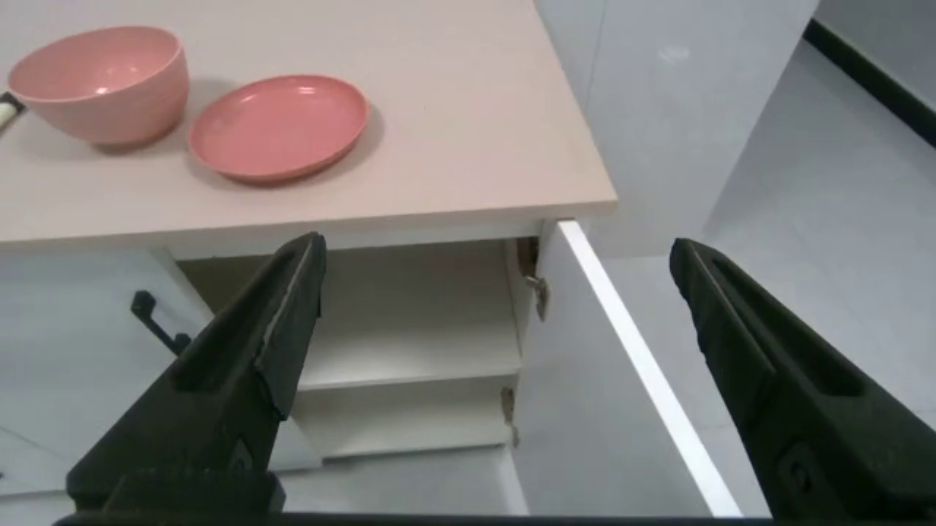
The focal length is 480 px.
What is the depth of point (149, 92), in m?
0.429
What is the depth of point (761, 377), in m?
0.088
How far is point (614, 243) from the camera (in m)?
1.408
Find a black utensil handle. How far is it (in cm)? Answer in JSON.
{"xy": [144, 301], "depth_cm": 47.8}
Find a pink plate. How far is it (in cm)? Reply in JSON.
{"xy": [281, 126], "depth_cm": 50.4}
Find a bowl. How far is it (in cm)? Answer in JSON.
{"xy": [85, 103], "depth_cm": 40.4}
